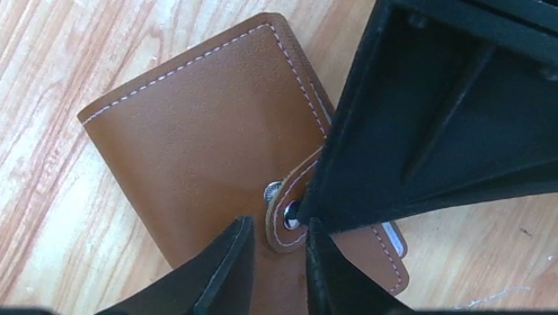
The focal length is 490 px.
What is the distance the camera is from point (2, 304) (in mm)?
164

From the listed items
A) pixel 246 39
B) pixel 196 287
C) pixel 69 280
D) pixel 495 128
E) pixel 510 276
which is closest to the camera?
pixel 196 287

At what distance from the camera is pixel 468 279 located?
0.644 feet

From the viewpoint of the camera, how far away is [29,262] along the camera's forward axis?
16.4 cm

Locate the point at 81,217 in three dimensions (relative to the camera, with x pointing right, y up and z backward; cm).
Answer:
(-6.7, -2.1, -16.7)

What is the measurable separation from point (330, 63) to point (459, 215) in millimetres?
81

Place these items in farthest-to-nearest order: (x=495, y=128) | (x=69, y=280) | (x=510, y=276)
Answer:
1. (x=510, y=276)
2. (x=69, y=280)
3. (x=495, y=128)

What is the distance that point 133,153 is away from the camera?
0.469ft

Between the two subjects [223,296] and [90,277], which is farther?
[90,277]

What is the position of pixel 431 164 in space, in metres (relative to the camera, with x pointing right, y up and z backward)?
(0.039, -0.002, -0.122)

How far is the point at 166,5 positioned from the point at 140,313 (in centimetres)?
11.9

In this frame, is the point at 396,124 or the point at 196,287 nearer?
the point at 196,287

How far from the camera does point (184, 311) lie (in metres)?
0.078

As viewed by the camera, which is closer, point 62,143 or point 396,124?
point 396,124

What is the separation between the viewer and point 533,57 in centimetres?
9.0

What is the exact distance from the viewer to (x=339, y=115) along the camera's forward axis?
11.9cm

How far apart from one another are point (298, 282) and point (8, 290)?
0.097 m

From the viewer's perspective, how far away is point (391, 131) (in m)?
0.120

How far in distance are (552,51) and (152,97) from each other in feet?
0.337

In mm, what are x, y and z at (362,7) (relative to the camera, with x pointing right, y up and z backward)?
(31, 56, -179)

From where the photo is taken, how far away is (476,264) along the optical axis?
0.196 meters
